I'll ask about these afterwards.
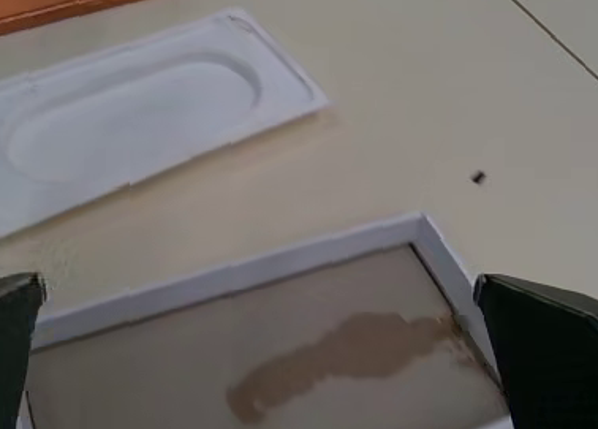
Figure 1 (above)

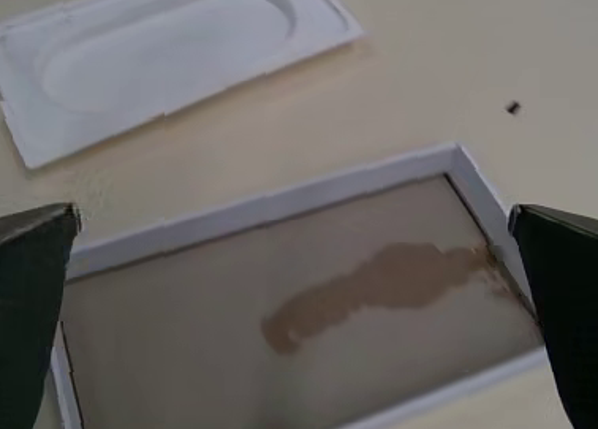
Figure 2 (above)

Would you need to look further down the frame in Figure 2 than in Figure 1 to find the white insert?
no
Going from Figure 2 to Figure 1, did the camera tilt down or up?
up
